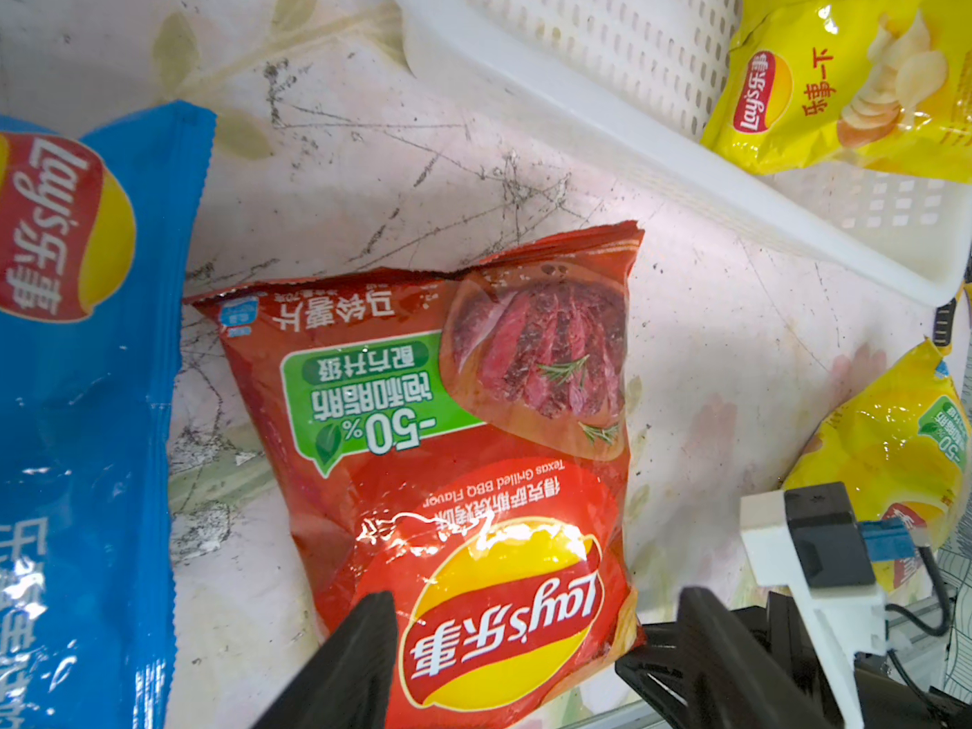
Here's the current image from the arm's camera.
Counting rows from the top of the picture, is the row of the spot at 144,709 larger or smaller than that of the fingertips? The row number is larger for the spot at 144,709.
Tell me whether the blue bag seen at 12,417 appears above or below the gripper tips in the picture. In the picture, the blue bag seen at 12,417 is above the gripper tips.
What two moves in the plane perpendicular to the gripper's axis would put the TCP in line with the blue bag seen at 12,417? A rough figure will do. It's 12 centimeters to the left and 3 centimeters up.
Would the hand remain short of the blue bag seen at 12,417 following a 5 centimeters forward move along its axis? no
